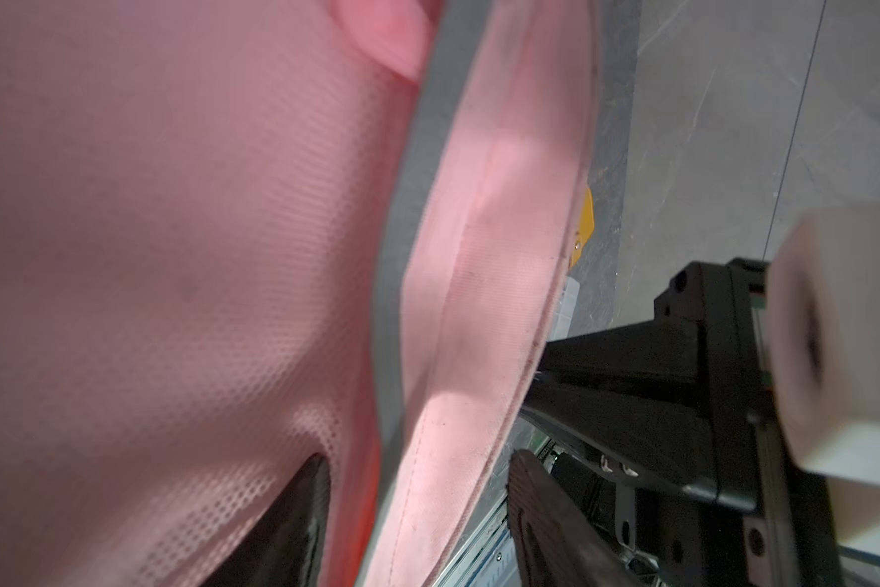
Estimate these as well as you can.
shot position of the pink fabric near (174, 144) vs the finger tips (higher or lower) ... higher
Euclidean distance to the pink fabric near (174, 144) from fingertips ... 0.091 meters
